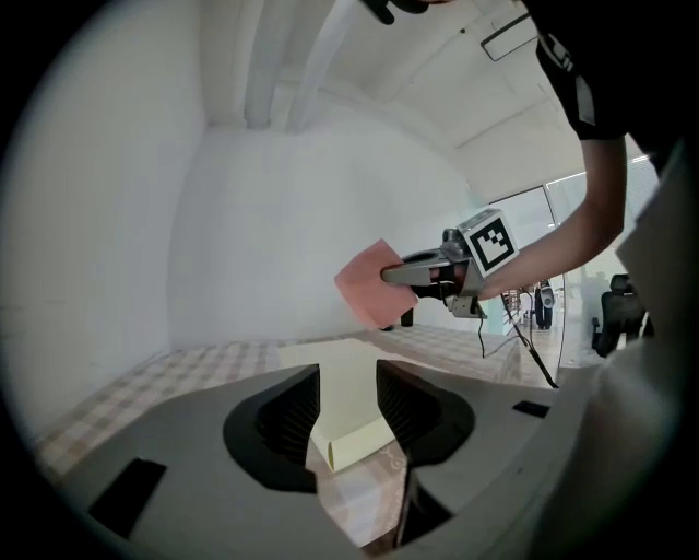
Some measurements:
Which is farther from the spot the photo was taken from, the point at (353, 275) or the point at (335, 259)?
Answer: the point at (335, 259)
Tell me: the point at (469, 335) or the point at (454, 208), which is nearer the camera?
Answer: the point at (469, 335)
depth of the point at (224, 365)
Answer in inches.
Answer: ~15.1 in
please estimate depth for the point at (352, 255)
Answer in inches.
Answer: ~34.4 in
Checking: how far is the point at (480, 279) from my camera right now? Answer in inches.
Answer: ~7.3 in
